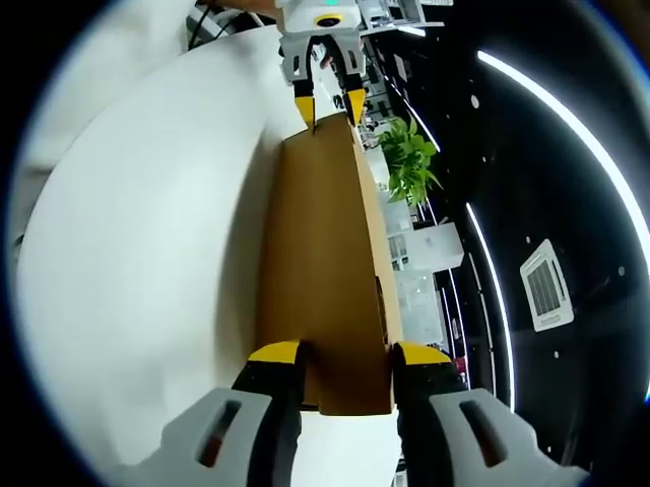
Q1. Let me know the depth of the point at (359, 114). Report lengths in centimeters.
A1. Around 21.8 cm

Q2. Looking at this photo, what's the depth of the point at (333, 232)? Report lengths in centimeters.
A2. Around 14.9 cm

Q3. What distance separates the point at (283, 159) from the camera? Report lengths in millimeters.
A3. Around 230 mm

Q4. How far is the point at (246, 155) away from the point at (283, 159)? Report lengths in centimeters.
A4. Around 6.0 cm

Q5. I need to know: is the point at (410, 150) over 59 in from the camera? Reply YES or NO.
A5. NO

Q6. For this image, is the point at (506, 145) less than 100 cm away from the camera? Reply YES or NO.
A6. NO

